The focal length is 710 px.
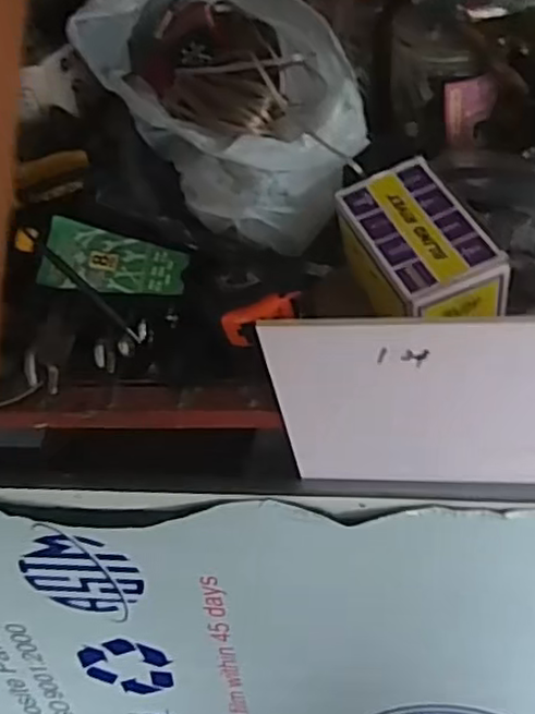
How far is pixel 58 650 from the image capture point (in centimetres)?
81.6

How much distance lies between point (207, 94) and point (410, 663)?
3.201 ft

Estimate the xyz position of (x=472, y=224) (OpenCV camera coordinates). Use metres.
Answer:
(0.147, -0.093, 0.504)

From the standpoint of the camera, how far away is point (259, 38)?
0.689 m

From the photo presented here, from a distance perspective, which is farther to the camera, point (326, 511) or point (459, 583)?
point (459, 583)

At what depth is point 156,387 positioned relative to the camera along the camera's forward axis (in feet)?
1.920

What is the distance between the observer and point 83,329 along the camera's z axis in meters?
0.581

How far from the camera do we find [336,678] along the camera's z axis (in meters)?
1.166

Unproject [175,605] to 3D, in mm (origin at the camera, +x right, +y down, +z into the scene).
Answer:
(-141, 390, 1095)

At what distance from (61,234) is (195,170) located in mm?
121

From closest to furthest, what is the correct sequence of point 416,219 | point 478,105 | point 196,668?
point 416,219 < point 478,105 < point 196,668

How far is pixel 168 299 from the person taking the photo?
0.601 meters

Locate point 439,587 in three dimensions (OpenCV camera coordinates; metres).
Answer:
(0.299, 0.400, 1.172)

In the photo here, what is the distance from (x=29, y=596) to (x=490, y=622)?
75.1 cm

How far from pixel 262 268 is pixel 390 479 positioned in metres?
0.203

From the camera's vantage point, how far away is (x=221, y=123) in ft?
1.946

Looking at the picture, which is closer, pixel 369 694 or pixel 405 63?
pixel 405 63

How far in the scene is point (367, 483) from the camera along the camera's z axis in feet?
1.955

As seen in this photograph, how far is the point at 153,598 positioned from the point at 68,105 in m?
0.699

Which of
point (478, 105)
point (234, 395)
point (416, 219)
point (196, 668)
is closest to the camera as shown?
point (416, 219)

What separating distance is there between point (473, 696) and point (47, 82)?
1.077m

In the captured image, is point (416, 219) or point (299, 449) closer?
point (416, 219)

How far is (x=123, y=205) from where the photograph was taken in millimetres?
638
